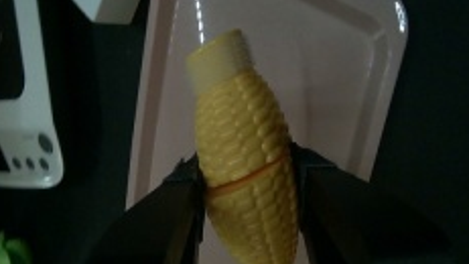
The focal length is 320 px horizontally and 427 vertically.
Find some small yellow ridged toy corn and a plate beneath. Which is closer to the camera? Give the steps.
Small yellow ridged toy corn: at (240, 128), depth ≈ 11.3 cm
Plate beneath: at (329, 39), depth ≈ 18.0 cm
Depths: 11.3 < 18.0
Closer: small yellow ridged toy corn
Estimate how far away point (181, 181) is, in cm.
11.0
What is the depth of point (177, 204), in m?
0.097
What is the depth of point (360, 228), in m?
0.080
